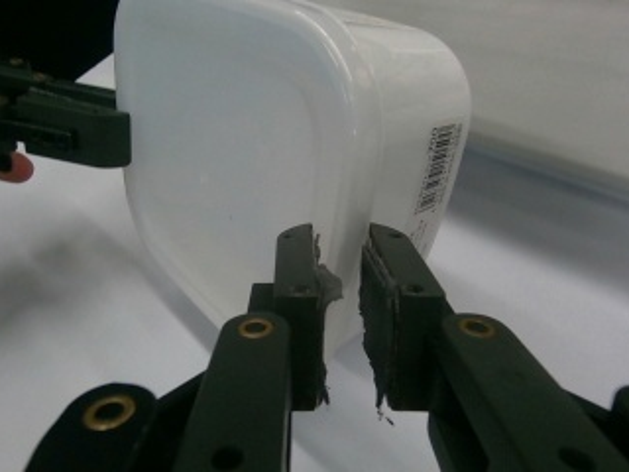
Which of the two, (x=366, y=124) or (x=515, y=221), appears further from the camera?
(x=515, y=221)

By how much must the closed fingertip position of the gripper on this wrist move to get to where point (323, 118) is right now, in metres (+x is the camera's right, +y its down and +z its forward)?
(-0.004, -0.032, -0.018)

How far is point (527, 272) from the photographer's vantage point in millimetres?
187

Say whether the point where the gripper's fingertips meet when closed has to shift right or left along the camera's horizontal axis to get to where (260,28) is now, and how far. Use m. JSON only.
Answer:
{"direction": "left", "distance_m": 0.018}

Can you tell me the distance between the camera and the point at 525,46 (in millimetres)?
241

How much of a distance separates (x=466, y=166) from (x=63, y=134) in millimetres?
191

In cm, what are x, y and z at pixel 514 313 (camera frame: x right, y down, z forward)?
(8.2, 3.2, 17.8)

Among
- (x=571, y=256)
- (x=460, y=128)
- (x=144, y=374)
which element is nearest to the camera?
(x=460, y=128)

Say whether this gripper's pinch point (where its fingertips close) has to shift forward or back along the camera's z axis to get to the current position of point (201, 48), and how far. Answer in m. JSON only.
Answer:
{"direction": "forward", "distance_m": 0.021}

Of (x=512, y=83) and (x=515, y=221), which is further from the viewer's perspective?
(x=512, y=83)

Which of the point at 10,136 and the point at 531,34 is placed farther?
the point at 531,34

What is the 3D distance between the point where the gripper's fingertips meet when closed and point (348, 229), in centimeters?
1.6

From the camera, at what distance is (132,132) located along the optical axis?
0.18m

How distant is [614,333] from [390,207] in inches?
4.62

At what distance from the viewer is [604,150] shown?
189mm

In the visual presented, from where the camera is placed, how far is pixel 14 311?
25.9 cm

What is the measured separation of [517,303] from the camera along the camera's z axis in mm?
181

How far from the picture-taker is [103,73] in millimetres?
423

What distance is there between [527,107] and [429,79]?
5.28 inches

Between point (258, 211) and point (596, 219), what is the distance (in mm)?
153

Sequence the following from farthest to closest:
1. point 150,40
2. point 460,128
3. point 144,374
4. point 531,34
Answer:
point 531,34 → point 144,374 → point 150,40 → point 460,128

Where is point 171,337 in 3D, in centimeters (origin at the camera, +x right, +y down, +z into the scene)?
(-7.4, 5.2, 21.8)

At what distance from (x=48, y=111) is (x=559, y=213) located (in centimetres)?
22.2

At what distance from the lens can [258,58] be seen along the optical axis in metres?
0.11

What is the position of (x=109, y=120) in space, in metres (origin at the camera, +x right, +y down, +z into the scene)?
(-0.083, -0.046, 0.169)

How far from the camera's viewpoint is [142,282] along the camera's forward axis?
246 mm

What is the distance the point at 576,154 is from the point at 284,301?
176 mm
